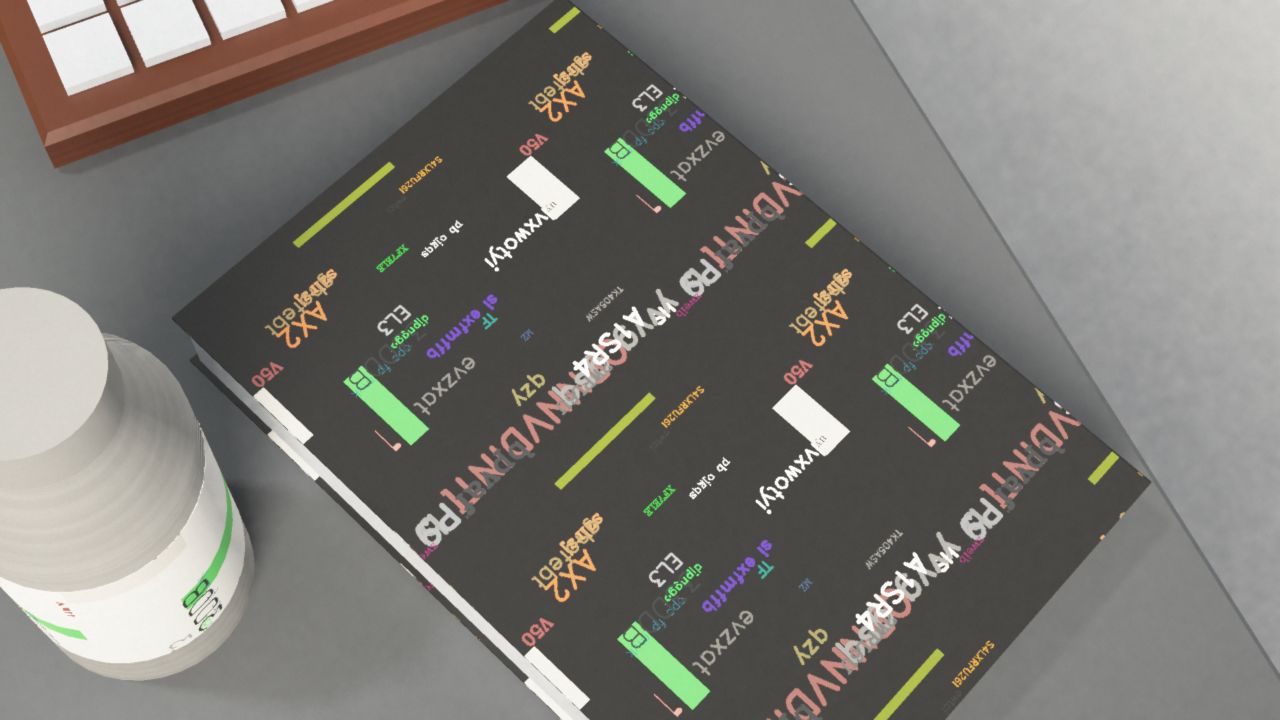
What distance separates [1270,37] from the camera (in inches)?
27.62

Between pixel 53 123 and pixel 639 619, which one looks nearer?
pixel 639 619

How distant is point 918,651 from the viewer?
14.01 inches

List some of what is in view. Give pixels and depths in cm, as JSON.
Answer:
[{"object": "book", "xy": [653, 407], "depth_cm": 37.4}]

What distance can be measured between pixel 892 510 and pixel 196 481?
0.144 meters

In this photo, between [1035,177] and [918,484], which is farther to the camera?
[1035,177]

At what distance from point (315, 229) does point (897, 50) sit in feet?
2.253

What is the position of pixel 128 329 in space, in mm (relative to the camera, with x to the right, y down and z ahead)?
(-117, -7, 399)

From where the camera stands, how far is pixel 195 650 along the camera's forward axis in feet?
1.189

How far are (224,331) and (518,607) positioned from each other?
0.088 metres

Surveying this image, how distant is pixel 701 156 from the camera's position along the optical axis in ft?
1.314

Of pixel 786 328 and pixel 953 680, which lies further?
pixel 786 328

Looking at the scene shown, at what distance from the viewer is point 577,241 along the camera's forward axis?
1.278ft

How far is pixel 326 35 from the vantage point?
0.419 metres

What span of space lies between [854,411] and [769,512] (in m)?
0.030

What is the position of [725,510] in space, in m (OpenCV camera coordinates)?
(0.018, 0.031, 0.366)

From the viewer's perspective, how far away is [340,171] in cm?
42.0

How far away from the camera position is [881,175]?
1.405ft
